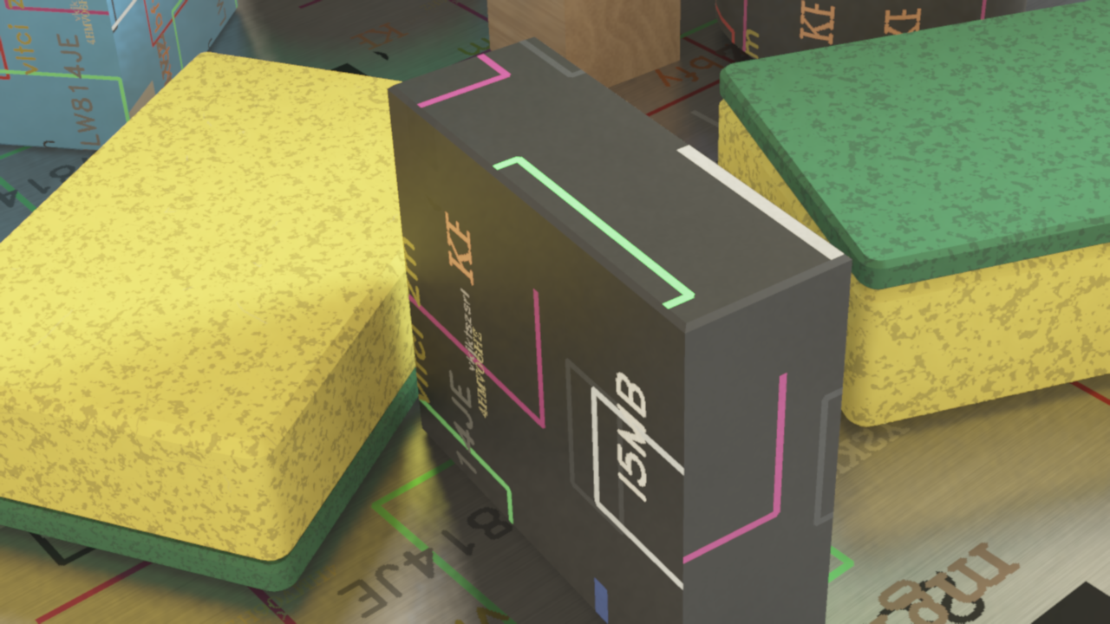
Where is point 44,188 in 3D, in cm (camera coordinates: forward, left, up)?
(40.1, 11.1, 2.7)

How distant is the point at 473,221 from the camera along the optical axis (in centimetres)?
27.9

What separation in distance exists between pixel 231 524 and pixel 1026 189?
14.7cm

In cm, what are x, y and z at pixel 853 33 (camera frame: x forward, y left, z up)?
(40.6, -6.6, 6.2)

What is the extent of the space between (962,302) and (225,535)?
12.9 cm

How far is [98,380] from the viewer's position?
0.968 ft

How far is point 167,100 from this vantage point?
1.203 ft

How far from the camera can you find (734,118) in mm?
357

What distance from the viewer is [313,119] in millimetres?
359

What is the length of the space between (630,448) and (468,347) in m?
0.047

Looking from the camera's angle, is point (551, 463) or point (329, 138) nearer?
point (551, 463)

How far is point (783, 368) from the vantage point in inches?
9.85

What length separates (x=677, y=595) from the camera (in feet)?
0.868

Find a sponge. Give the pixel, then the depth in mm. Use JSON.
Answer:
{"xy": [211, 325], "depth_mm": 306}

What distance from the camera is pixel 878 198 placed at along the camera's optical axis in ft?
1.047

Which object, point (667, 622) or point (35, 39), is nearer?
point (667, 622)

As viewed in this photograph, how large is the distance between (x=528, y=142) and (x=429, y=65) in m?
0.172

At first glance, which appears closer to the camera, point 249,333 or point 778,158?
point 249,333
